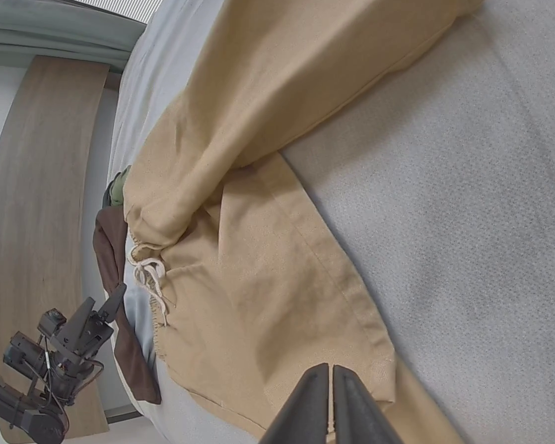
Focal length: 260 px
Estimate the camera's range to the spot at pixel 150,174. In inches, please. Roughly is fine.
11 in.

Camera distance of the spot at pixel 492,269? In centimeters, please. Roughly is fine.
8 cm.

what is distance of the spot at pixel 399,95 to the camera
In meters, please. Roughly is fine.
0.11 m.

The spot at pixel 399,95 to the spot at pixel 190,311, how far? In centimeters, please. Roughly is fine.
29 cm.

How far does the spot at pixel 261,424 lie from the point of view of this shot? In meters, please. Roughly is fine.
0.18 m.

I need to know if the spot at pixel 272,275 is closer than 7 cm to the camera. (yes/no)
No.

